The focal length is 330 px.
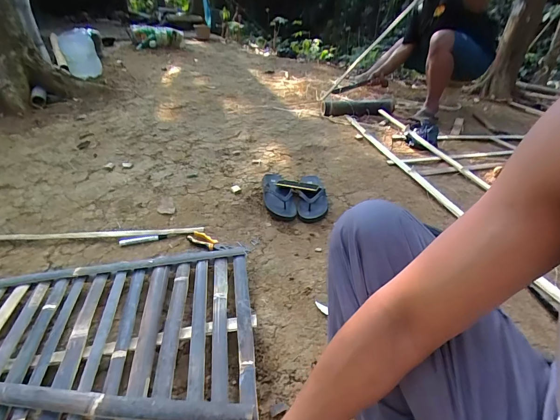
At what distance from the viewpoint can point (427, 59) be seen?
6.319 ft

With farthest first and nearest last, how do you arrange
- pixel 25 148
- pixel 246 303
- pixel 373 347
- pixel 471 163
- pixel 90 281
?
pixel 25 148 > pixel 471 163 > pixel 90 281 > pixel 246 303 > pixel 373 347

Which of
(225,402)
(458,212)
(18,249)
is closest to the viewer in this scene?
(225,402)

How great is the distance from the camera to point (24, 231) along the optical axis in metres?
1.129

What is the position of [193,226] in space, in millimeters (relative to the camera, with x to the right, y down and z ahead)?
(-292, 57, 1100)

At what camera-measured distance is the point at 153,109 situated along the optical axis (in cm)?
236.3

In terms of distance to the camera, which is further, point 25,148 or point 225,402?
point 25,148

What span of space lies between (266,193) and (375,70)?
62.97 inches

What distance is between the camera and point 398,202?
1248 millimetres

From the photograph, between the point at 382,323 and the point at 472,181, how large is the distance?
4.311 ft

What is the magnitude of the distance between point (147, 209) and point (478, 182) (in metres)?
1.375

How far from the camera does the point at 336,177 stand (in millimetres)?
1366

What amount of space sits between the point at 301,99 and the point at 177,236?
5.087ft

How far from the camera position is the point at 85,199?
1.313 meters

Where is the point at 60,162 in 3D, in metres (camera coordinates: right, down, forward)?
(-1.087, -0.234, 1.615)

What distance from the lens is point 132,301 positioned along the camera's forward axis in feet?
2.635

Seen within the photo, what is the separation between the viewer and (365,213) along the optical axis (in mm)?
441

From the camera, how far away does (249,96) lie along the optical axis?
2441 mm

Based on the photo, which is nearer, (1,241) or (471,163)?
(1,241)

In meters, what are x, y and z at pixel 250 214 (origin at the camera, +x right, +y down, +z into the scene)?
(-0.105, 0.018, 1.171)

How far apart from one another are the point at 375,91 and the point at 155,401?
7.701 ft

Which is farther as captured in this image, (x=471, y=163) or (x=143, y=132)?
(x=143, y=132)

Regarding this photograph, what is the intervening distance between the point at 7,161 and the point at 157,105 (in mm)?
1057
